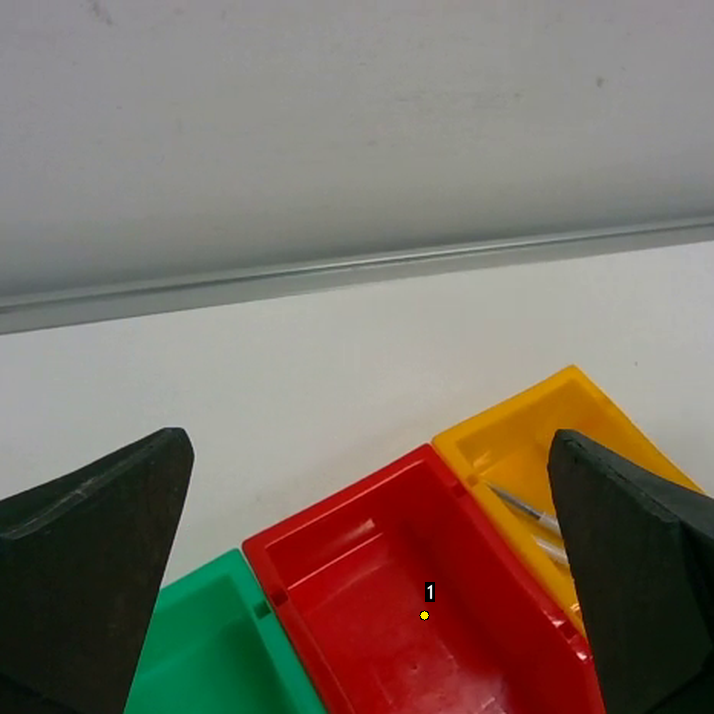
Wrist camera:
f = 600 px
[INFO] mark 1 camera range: 0.36 m
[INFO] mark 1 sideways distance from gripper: right 0.03 m
